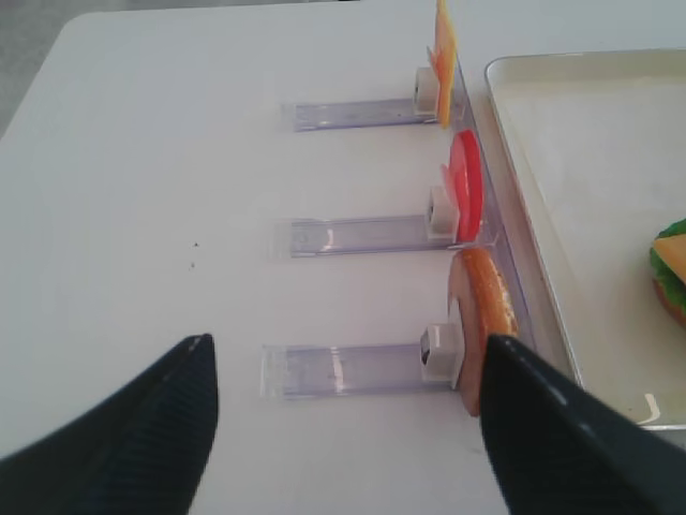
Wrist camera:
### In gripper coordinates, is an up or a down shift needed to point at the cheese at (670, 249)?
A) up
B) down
B

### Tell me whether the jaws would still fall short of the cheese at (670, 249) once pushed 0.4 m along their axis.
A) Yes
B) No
B

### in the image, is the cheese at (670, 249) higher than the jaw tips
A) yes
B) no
A

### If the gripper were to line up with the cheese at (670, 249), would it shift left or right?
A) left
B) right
B

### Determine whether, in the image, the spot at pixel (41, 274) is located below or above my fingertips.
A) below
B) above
B

